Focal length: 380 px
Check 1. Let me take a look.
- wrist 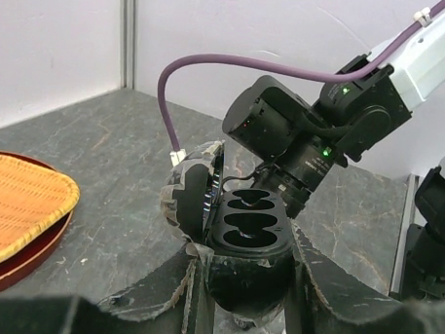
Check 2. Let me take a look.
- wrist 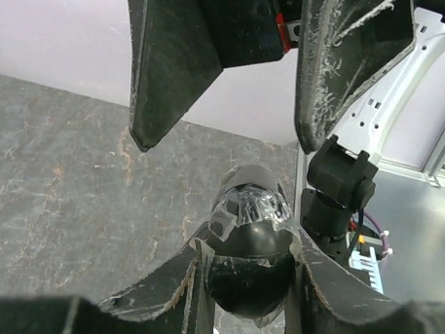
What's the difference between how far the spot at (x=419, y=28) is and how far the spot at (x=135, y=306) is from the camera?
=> 37.3 cm
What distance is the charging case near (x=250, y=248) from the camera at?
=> 9.4 cm
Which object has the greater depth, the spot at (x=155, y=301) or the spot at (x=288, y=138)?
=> the spot at (x=288, y=138)
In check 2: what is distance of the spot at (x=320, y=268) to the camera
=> 9.6 cm
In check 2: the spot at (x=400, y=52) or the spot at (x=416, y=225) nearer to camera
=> the spot at (x=400, y=52)
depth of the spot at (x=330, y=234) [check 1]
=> 57.0 cm
